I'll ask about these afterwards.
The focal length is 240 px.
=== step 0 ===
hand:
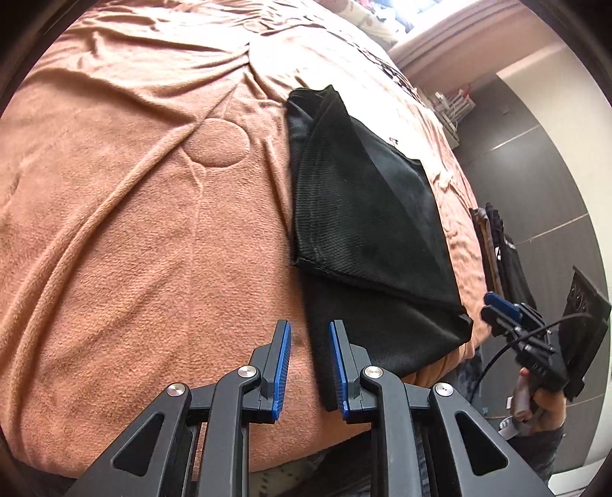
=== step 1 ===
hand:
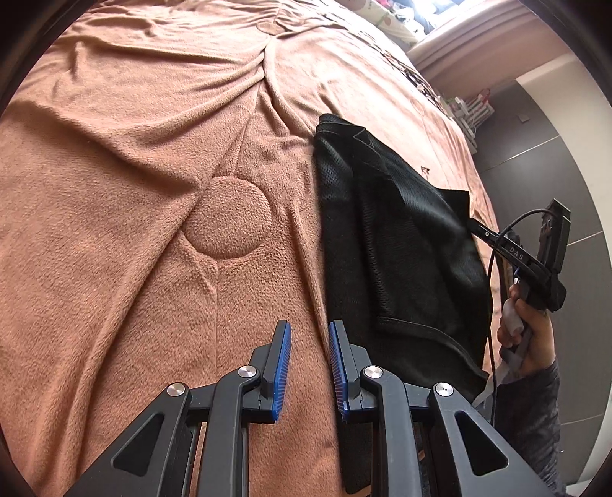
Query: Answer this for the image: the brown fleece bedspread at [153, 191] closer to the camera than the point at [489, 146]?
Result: Yes
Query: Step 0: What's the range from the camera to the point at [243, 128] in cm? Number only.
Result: 17.8
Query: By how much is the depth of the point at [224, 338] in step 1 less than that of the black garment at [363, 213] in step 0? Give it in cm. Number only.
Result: 7.5
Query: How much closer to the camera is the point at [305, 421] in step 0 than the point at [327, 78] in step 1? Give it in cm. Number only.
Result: 11.9
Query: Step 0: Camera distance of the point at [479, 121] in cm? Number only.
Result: 117.0
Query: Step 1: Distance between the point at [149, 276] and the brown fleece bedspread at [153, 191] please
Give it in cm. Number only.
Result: 4.9
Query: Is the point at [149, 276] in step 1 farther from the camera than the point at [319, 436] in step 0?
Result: No
